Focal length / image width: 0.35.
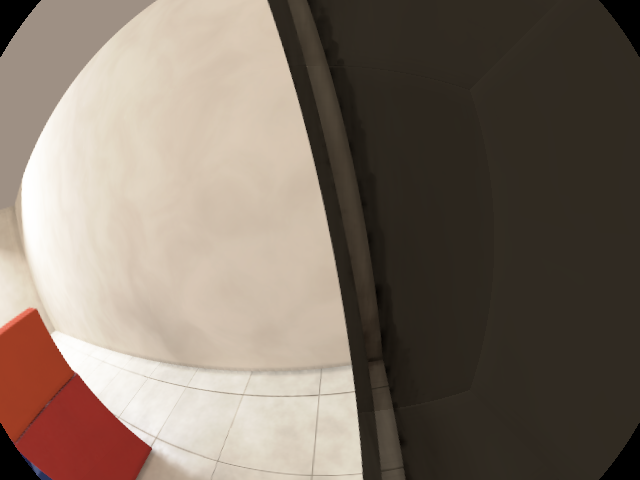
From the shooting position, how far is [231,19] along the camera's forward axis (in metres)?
0.584

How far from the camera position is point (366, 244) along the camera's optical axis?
2.775 ft

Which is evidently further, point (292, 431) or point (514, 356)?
point (292, 431)

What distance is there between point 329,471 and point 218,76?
5.251 ft

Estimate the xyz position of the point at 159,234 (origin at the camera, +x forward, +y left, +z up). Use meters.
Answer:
(0.895, 0.790, 0.027)

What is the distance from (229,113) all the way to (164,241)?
67.1cm

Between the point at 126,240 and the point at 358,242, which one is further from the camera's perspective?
the point at 126,240

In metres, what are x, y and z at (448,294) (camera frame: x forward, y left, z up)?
(0.164, -0.110, -0.047)

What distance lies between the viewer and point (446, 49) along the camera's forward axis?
0.246ft

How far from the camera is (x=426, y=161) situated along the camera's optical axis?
16.0cm

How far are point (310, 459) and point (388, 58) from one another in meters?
1.097

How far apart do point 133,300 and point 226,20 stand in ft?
5.449

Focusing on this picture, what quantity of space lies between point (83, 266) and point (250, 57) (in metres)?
1.907

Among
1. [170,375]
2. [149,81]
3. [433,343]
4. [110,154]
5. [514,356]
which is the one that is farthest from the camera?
[170,375]

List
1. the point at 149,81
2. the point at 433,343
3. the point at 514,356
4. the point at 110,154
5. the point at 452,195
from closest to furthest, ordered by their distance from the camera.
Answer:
1. the point at 514,356
2. the point at 452,195
3. the point at 433,343
4. the point at 149,81
5. the point at 110,154

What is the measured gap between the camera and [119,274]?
100.0 cm

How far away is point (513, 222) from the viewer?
0.074 meters

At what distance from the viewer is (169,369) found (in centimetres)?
113.3

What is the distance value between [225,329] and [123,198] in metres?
0.912

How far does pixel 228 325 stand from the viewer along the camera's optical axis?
3.319 ft

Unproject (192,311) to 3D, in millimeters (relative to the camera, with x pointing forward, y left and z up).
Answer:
(1009, 681, -382)

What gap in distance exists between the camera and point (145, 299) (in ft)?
3.371

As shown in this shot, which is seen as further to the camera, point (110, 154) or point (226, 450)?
point (110, 154)
